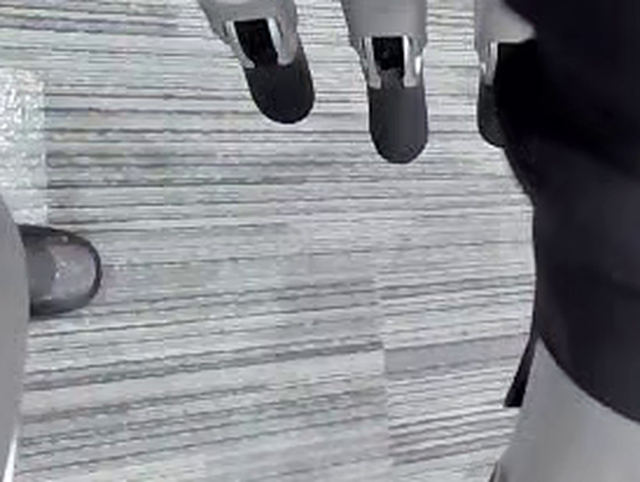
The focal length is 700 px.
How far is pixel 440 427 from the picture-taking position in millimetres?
593

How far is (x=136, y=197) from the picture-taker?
0.577m

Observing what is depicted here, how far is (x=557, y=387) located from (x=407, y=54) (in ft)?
0.340

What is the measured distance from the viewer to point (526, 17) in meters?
0.077

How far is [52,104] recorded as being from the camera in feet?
1.886

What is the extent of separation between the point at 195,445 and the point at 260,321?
0.338 feet

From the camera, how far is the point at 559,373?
0.093 m

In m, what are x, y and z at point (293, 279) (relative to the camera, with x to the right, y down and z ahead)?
(-0.019, 0.031, 0.584)

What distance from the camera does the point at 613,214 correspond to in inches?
2.89

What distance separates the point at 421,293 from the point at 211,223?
0.177 m

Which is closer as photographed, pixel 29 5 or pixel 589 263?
pixel 589 263

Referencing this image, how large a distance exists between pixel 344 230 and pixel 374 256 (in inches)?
1.29

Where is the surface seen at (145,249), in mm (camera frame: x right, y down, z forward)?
(-125, 6, 575)

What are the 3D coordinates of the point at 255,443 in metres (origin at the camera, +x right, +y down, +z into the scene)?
(-0.047, 0.158, 0.576)

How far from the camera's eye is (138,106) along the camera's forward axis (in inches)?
22.85

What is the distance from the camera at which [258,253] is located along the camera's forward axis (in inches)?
22.94

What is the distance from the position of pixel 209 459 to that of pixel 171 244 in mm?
166

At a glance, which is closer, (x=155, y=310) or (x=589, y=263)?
(x=589, y=263)

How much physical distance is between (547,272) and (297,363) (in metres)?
0.505

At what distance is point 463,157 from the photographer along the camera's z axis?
60.4 centimetres
